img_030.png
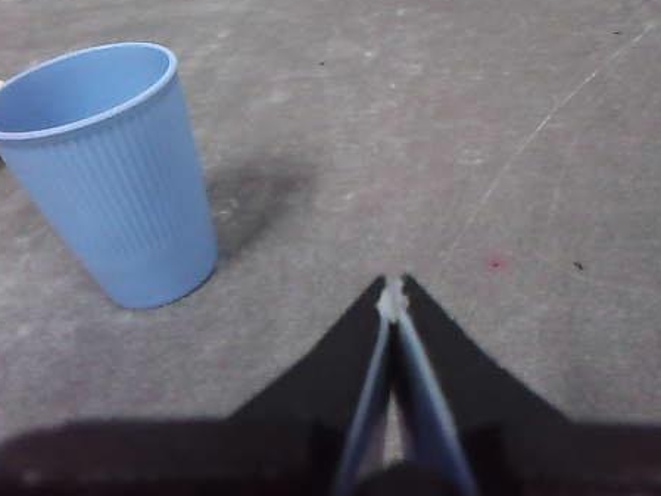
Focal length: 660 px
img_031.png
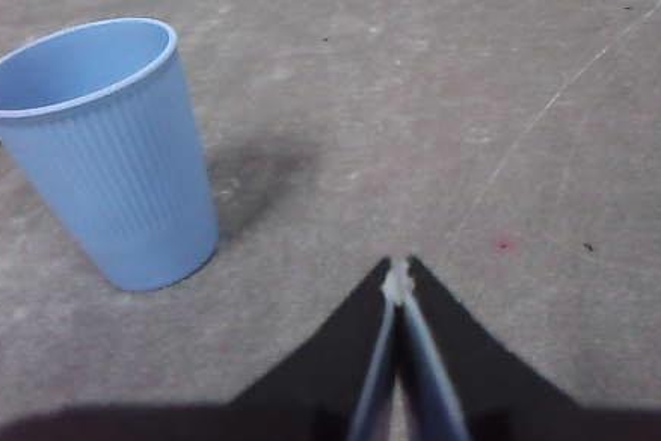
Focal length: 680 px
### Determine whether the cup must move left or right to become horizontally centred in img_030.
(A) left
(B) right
B

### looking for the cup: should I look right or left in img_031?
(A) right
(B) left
B

